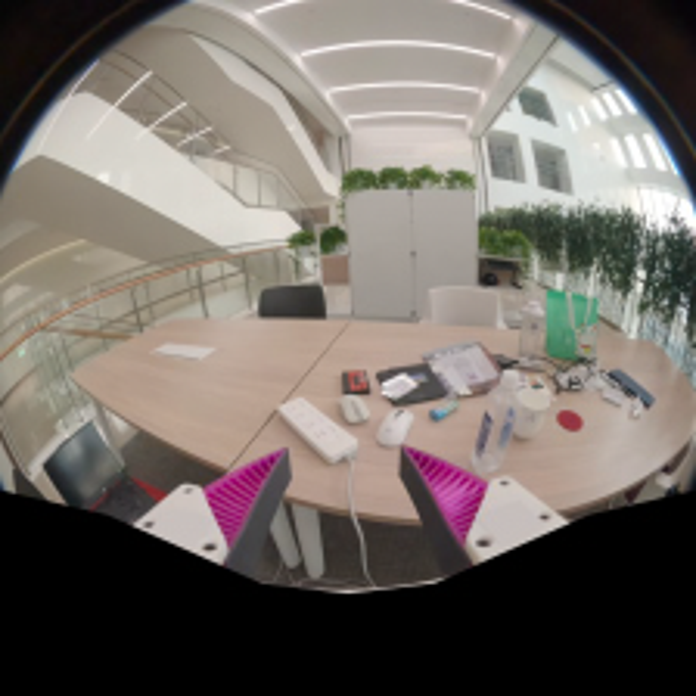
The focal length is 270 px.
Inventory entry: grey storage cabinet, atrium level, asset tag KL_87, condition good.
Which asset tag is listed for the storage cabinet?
KL_87

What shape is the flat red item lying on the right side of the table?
Round, like a disc

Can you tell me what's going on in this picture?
A two-fingered gripper with pink ribbed pads faces a wooden table scattered with bottles, cables and other small items in a bright, modern building with stairs and greenery.

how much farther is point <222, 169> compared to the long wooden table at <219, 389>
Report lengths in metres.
It's 2.56 metres deeper.

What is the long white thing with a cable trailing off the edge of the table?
It is a power strip.

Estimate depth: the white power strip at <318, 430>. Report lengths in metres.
Its depth is about 0.57 metres.

